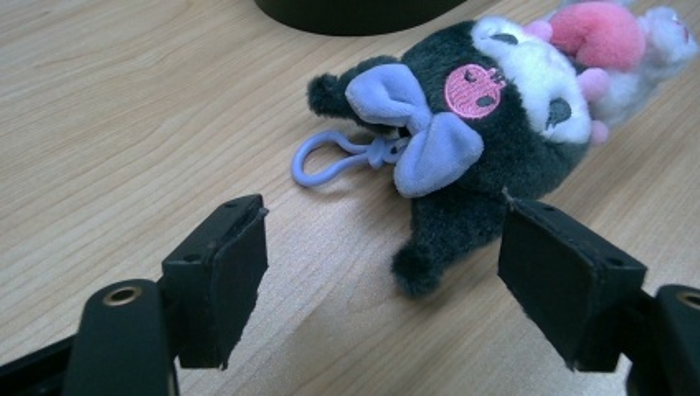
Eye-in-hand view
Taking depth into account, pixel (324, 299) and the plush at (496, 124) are 3 in apart.
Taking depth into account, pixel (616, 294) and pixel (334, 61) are 7 in apart.
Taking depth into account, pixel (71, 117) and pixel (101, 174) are 2 in apart.
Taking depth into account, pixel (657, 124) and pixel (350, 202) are 6 in apart.
